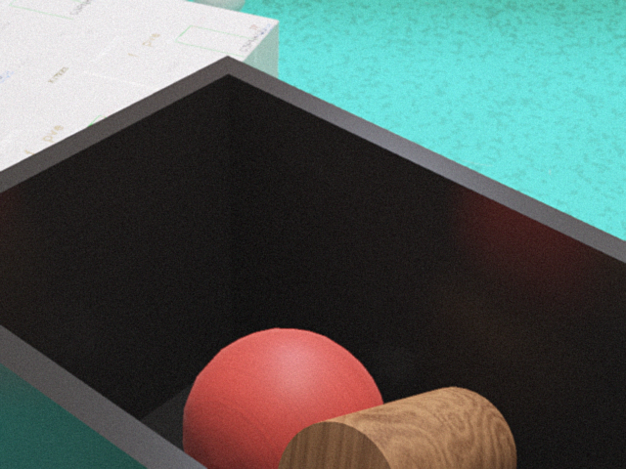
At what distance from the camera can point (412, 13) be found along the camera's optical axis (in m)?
1.015

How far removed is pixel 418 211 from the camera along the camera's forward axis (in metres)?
0.554

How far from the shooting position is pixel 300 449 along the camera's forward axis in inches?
17.43

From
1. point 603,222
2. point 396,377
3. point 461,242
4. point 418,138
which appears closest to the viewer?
point 461,242

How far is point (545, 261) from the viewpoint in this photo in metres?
0.519

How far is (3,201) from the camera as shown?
1.710ft

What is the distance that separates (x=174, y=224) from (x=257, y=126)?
0.195 ft

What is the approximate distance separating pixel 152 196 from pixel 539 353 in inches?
7.13

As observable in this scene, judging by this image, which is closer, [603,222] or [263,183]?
[263,183]

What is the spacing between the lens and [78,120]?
0.771m

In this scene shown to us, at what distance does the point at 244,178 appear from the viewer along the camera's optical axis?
622mm

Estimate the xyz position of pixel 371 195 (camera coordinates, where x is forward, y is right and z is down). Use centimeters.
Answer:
(56.9, 2.5, -1.6)

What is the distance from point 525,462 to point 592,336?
8.5 cm

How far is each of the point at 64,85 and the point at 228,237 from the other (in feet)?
0.684

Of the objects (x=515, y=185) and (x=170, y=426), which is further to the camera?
(x=515, y=185)

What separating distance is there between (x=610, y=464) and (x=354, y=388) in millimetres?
121

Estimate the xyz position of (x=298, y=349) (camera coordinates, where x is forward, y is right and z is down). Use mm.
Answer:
(500, -5, 43)

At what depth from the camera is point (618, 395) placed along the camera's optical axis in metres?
0.524

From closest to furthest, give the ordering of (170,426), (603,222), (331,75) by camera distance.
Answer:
1. (170,426)
2. (603,222)
3. (331,75)

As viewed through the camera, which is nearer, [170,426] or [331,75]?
[170,426]

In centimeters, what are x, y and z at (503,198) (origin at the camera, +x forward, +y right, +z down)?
(52.3, 7.4, -1.4)

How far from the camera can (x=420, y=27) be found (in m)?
0.996

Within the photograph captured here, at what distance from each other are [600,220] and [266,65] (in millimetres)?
237
